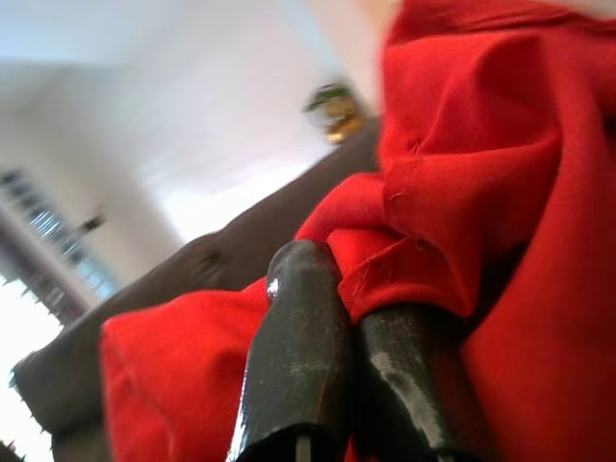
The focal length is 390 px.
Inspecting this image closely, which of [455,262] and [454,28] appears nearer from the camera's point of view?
[455,262]

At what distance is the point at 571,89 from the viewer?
2.62 inches

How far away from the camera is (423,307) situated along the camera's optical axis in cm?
6.2

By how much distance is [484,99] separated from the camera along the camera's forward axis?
0.069 metres

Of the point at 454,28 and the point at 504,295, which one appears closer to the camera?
the point at 504,295

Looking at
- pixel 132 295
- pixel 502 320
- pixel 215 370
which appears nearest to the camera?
pixel 502 320

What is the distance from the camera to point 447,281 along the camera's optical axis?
64mm

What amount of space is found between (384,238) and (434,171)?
16 millimetres

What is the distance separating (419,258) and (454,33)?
0.053m

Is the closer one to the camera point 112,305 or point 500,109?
point 500,109

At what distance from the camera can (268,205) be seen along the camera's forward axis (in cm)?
73.3

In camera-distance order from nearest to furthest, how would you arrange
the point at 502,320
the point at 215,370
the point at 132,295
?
the point at 502,320 → the point at 215,370 → the point at 132,295

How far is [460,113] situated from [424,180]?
0.016m

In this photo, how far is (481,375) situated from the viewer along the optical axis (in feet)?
0.193

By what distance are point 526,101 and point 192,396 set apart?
0.285ft

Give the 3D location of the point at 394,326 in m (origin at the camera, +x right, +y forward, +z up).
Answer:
(0.013, 0.059, -0.015)

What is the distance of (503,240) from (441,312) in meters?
0.017

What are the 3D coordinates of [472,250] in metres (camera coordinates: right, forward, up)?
(0.026, 0.063, -0.004)

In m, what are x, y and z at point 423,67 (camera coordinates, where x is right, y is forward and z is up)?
(0.024, 0.082, 0.034)

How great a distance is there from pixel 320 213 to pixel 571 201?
0.190 ft

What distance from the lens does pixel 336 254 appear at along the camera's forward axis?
0.270 ft

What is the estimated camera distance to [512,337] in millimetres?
60

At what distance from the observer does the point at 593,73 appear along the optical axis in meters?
0.067
